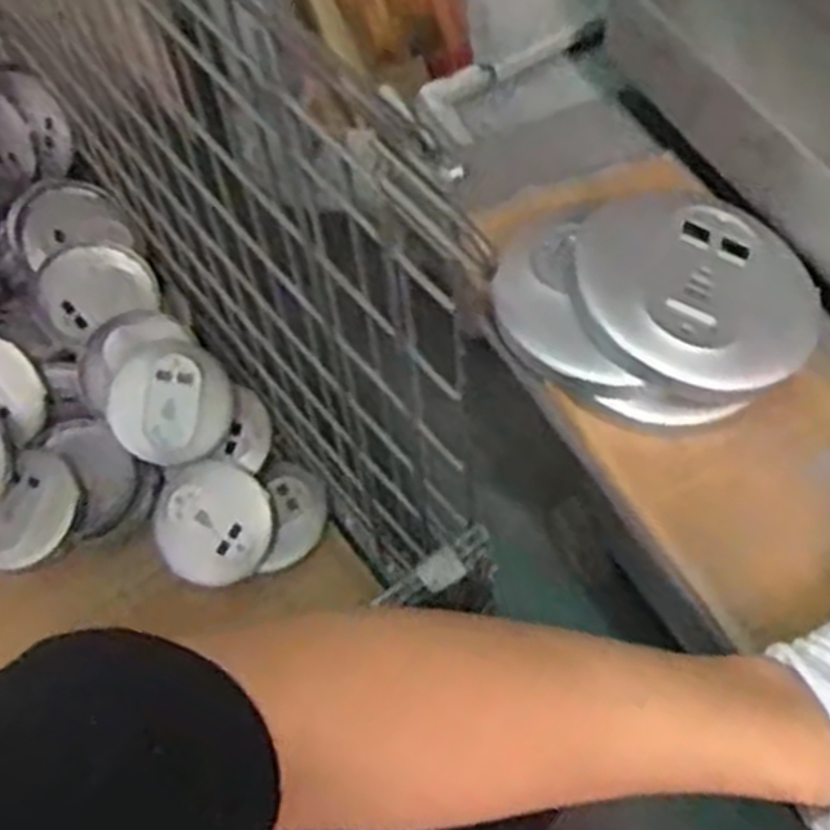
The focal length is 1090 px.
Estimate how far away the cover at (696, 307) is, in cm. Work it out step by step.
Edge pixels: (576, 294), (818, 296)
Physical size ~ 12.8 cm
Size in pixels = sqrt((818 - 576)**2 + (296 - 294)**2) = 242 px
Distance = focal length * physical size / size in pixels = 1090 * 12.8 / 242 = 57.7 cm
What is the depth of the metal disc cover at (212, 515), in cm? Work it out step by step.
Edge pixels: (212, 459), (212, 587)
Physical size ~ 13.8 cm
Size in pixels = 587 - 459 = 128 px
Distance = focal length * physical size / size in pixels = 1090 * 13.8 / 128 = 117.5 cm
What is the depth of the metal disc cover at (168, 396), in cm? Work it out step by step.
Edge pixels: (105, 404), (233, 404)
Physical size ~ 14.1 cm
Size in pixels = 233 - 105 = 128 px
Distance = focal length * physical size / size in pixels = 1090 * 14.1 / 128 = 120.1 cm
